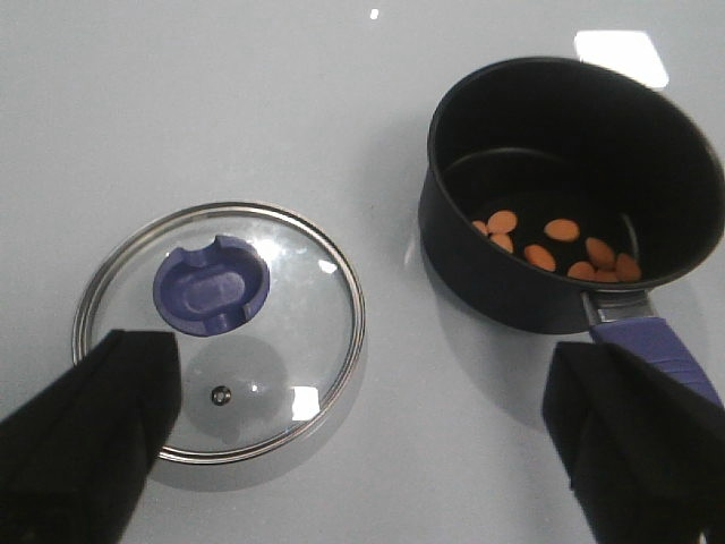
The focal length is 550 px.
Question: Give the depth of the spot at pixel (572,292) relative to the camera. Give it in inches. A rough figure will do. Answer in a sentence.
Answer: The spot at pixel (572,292) lies at roughly 11 inches from the camera.

Question: what's the real distance the spot at pixel (148,405) to the spot at pixel (572,292)
Give it in inches. A rough figure will do. Answer in a sentence.
Answer: The distance separating the spot at pixel (148,405) and the spot at pixel (572,292) is roughly 9 inches.

Question: Is the spot at pixel (382,207) less than 20 inches from the camera?
Answer: Yes.

Question: What's the distance to the spot at pixel (148,405) from the camera position, in inches? A rough figure will do. Answer in a sentence.
Answer: The spot at pixel (148,405) has a depth from the camera of 4 inches.

Question: How do the spot at pixel (436,458) and the spot at pixel (13,171) compare, which is closer to the camera? Answer in a sentence.
Answer: For the spot at pixel (436,458) versus the spot at pixel (13,171), closer to the camera is the spot at pixel (436,458).

Question: Check which of the spot at pixel (410,34) and the spot at pixel (274,407) is farther from the camera. Answer in a sentence.
Answer: Of the spot at pixel (410,34) and the spot at pixel (274,407), the camera is farther from the spot at pixel (410,34).

Question: how far the spot at pixel (436,458) from the spot at pixel (13,171)
Give it in inches. A rough figure will do. Reply in plain English.
Answer: Straight-line distance, the spot at pixel (436,458) to the spot at pixel (13,171): 14 inches.

